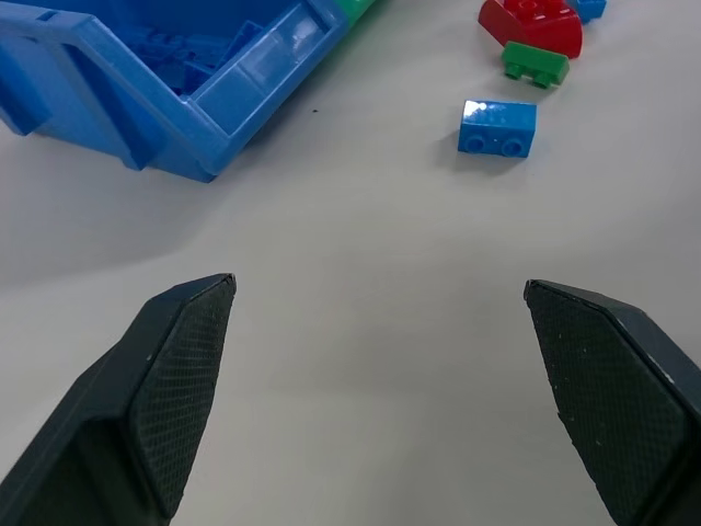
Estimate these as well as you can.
(1) How far is point x=464, y=156 from me, looking through this camera?
Solution: 7.9 inches
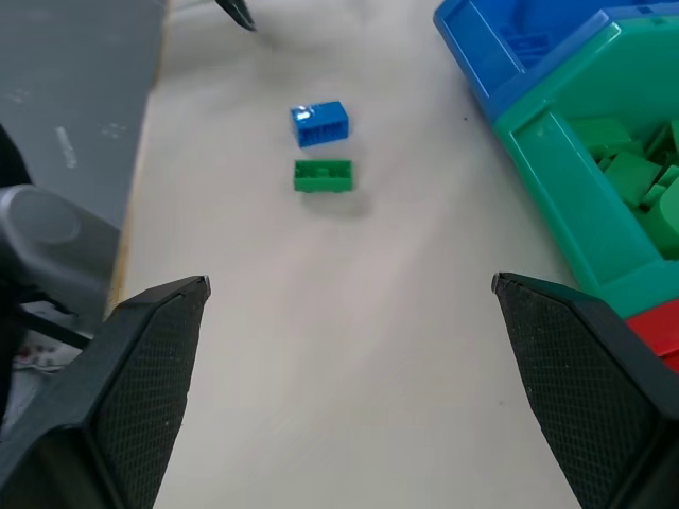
(2) How far is point x=55, y=224 from me, looking through this camera?
Solution: 14.0 inches
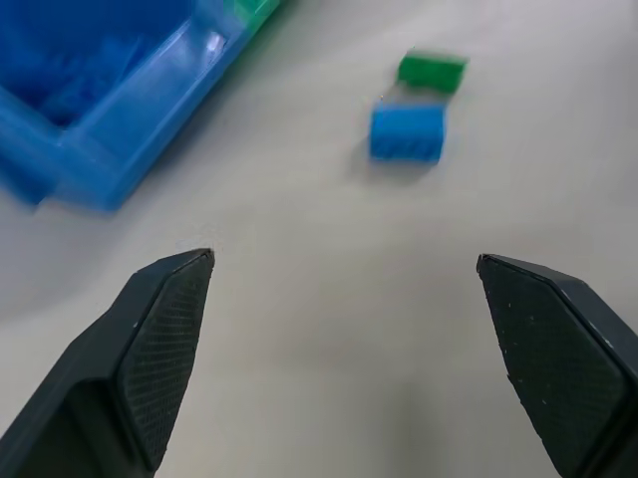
(3) How far is point x=53, y=141 from me, looking through this camera?
Solution: 5.7 inches
